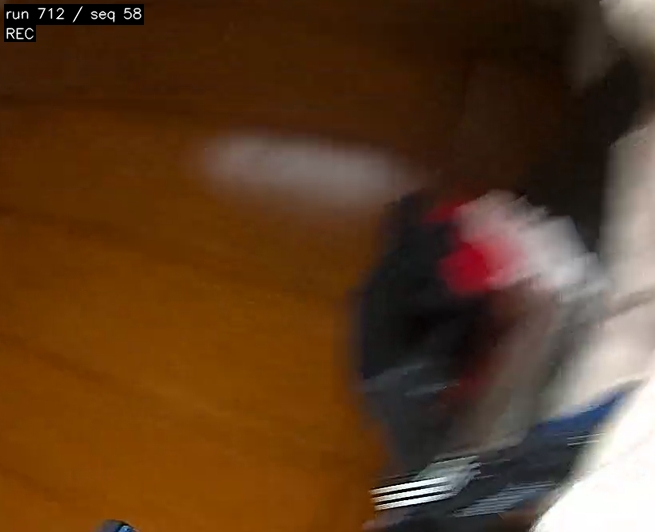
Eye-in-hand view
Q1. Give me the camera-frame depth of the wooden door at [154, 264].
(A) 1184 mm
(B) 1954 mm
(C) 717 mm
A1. A

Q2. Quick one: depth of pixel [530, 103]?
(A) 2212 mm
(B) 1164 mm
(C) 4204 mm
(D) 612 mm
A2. B

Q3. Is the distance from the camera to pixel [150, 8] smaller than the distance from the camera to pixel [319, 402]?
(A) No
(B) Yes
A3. A

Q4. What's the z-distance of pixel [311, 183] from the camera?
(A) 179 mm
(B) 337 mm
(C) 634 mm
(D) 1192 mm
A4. D

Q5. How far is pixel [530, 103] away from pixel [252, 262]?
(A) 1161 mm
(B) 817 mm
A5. B

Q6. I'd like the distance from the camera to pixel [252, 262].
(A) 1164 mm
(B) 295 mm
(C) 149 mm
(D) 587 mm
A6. A

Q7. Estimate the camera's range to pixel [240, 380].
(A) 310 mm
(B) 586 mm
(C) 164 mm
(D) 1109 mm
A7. D

